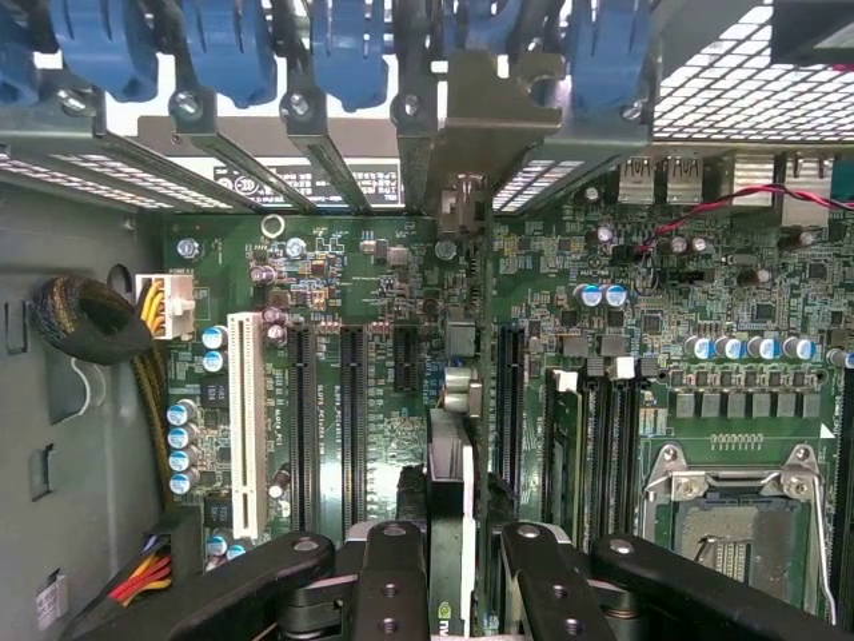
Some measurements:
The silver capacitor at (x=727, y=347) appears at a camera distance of 202 mm.
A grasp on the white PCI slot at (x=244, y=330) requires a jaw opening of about 12 mm.
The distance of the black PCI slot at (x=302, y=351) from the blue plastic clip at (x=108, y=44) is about 134 mm.
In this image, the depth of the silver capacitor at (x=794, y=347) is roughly 204 mm.
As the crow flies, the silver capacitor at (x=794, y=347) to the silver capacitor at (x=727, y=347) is 28 mm.
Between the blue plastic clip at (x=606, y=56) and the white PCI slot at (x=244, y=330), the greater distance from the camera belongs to the white PCI slot.
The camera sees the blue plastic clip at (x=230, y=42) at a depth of 80 mm.
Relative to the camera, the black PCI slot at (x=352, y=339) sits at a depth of 203 mm.
